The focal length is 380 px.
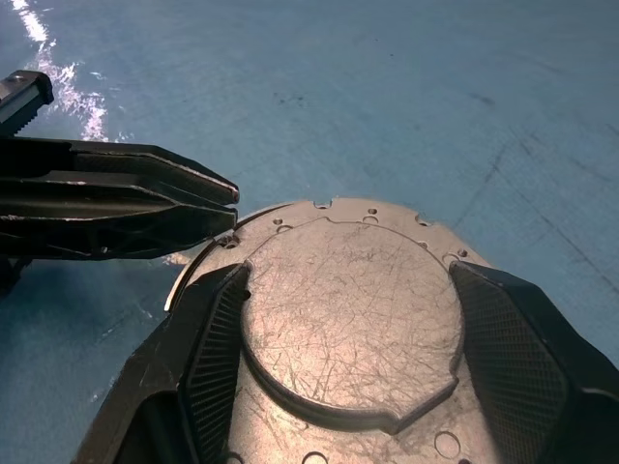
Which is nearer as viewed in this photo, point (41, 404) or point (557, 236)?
point (41, 404)

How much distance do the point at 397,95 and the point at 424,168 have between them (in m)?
0.062

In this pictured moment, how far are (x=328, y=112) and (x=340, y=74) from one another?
0.039 m

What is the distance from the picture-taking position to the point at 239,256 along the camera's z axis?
0.112m

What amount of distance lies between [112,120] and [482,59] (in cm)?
23.6

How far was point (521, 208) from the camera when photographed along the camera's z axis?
0.585ft

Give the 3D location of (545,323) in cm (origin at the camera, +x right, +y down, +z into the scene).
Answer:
(4.4, 1.7, 7.0)

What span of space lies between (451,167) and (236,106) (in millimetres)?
124

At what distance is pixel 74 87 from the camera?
0.751 ft

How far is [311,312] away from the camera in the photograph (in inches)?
3.69

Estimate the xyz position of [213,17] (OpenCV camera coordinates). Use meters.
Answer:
(-0.070, -0.162, 0.281)

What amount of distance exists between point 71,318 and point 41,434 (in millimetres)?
39

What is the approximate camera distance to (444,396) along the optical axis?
82 mm

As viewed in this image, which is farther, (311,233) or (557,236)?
(557,236)

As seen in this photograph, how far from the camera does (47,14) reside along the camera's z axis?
279 millimetres

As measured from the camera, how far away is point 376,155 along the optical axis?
198mm

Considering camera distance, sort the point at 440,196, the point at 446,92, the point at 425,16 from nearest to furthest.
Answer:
the point at 440,196 → the point at 446,92 → the point at 425,16

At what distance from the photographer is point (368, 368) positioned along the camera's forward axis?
84 millimetres

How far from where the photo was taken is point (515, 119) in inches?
8.51

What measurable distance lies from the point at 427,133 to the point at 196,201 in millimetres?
144

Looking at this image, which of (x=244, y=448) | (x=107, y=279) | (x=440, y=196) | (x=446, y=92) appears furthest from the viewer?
(x=446, y=92)

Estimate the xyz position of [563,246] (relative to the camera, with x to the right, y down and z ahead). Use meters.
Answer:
(0.113, 0.005, 0.166)

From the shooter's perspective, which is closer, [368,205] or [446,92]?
[368,205]
